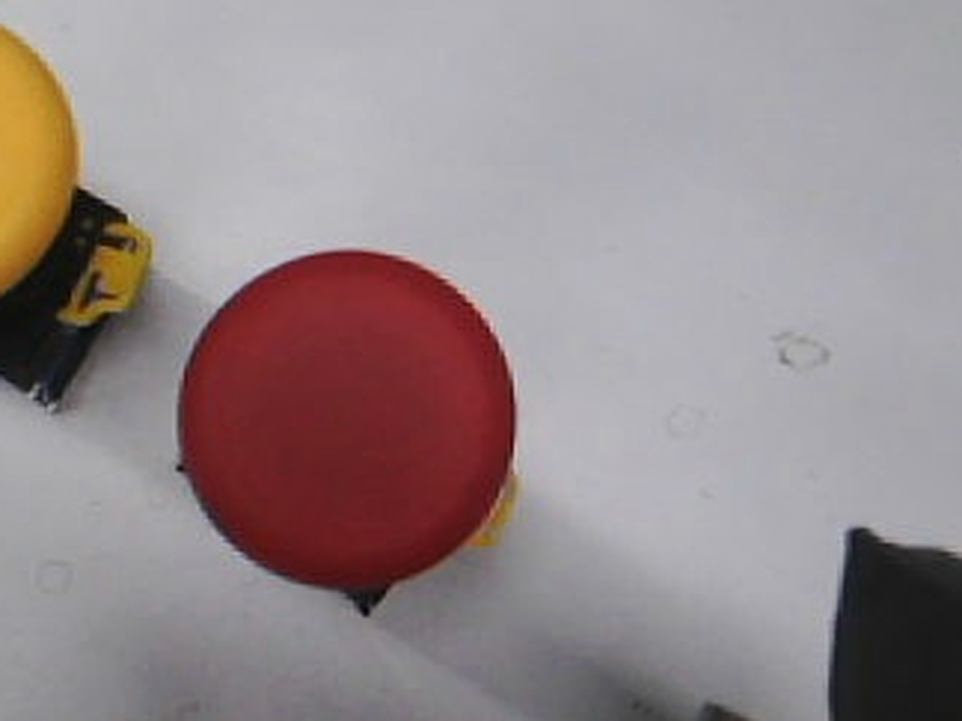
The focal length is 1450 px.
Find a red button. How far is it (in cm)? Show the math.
Location: (345, 407)
Endpoints: (198, 495), (498, 345)
Span in the image = sqrt((498 - 198)^2 + (495 - 345)^2) = 335 px
Actual span: about 3.8 cm
Depth = focal length * actual span / span in the image = 1450 * 3.8 / 335 = 16.4 cm
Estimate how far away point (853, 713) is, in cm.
11.4
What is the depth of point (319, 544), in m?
0.159
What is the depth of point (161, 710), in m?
0.226
